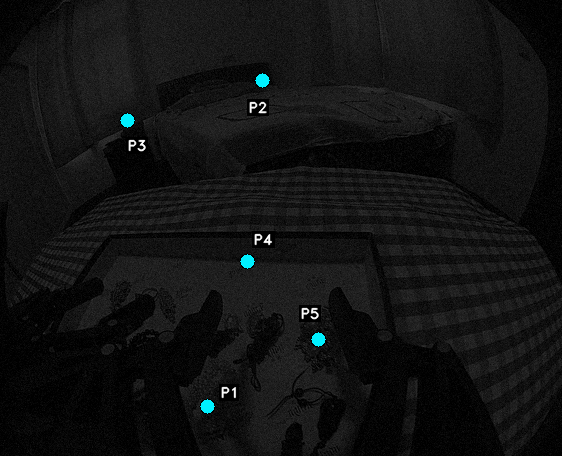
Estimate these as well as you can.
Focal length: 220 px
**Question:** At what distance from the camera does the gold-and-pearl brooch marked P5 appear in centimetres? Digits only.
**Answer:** 13.8

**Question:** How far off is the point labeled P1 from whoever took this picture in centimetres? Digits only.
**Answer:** 10.8

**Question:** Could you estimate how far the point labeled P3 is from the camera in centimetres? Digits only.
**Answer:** 154.3

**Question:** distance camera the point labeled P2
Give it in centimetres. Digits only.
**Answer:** 209.9

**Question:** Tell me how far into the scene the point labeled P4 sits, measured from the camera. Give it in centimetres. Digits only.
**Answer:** 21.7

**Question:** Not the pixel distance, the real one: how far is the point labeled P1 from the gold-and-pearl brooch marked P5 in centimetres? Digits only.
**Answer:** 9.2

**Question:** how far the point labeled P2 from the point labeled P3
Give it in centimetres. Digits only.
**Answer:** 163.4

